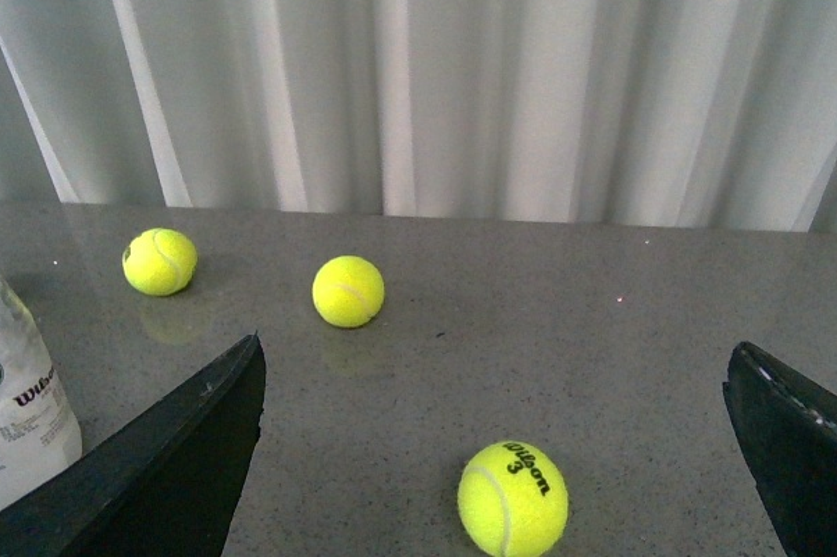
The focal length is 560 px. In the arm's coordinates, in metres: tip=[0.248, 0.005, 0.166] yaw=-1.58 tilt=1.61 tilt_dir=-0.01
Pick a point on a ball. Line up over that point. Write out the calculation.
Ball: at (512, 497)
Where the gripper would land: below the picture
Error right in the picture ≈ 0.028 m
Error up in the picture ≈ 0.129 m
Picture right, in the arm's axes = (cos(yaw), sin(yaw)) = (cos(-1.58), sin(-1.58)) = (-0.009, -1.000)
Picture up, in the arm's axes = (-sin(yaw), cos(yaw)) = (1.000, -0.009)
Move = error right · picture right + error up · picture up = 0.028 · (-0.009, -1.000) + 0.129 · (1.000, -0.009) = (0.129, -0.029) m
Target = tip + move = (0.248, 0.005) + (0.129, -0.029) = (0.377, -0.024) m
Distance to move = √(0.129² + (-0.029)²) = 0.132 m
Lined up to begin with (within 0.02 m)? 0.132 ≥ 0.02, so no
